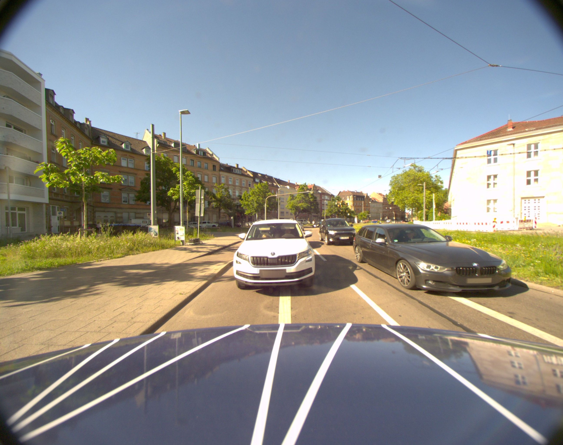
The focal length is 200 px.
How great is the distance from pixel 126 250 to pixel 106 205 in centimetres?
3811

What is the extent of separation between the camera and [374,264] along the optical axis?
586 centimetres

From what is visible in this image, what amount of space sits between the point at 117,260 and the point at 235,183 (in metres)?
55.1

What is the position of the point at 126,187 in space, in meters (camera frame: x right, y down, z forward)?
(-30.85, -7.29, 39.17)

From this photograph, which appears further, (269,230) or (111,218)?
(111,218)

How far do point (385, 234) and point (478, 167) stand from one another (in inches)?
1424

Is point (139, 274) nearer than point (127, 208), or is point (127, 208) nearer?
point (139, 274)

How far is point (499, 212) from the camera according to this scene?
91.7 feet

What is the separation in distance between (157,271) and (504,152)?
42.4m

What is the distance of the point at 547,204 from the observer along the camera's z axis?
2529cm

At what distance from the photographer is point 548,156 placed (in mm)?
25145

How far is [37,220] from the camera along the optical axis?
2339 centimetres

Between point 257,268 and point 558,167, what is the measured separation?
41481mm

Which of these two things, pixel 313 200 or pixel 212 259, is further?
pixel 313 200

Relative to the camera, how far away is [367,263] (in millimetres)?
6149

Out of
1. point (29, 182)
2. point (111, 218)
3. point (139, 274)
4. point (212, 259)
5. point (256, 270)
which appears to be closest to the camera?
point (256, 270)

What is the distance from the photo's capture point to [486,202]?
1132 inches

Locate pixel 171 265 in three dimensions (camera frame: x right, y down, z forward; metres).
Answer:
(-4.33, 1.57, 7.66)

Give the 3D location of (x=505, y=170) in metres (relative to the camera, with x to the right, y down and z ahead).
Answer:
(30.97, -7.54, 27.52)

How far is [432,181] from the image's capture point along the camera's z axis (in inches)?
2069

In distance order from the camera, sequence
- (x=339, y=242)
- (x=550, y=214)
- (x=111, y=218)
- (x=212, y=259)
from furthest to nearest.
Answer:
(x=111, y=218) → (x=550, y=214) → (x=339, y=242) → (x=212, y=259)

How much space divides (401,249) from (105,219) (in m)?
48.5

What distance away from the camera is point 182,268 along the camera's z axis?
281 inches
